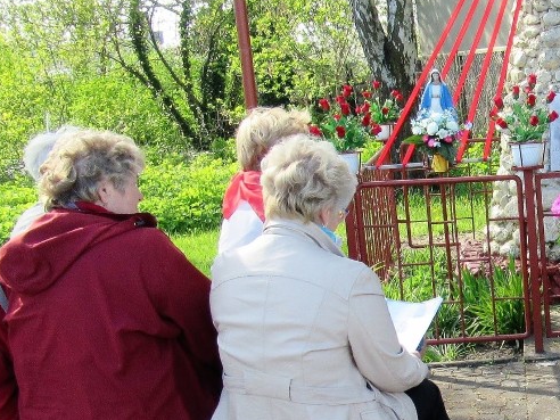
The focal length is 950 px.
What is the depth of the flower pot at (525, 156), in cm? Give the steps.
Opposite edges: (510, 154), (544, 154)
Actual size: about 19.4 cm
Apparent size = 544 - 510 = 34 px
Depth = focal length * actual size / apparent size = 950 * 19.4 / 34 = 542.1 cm
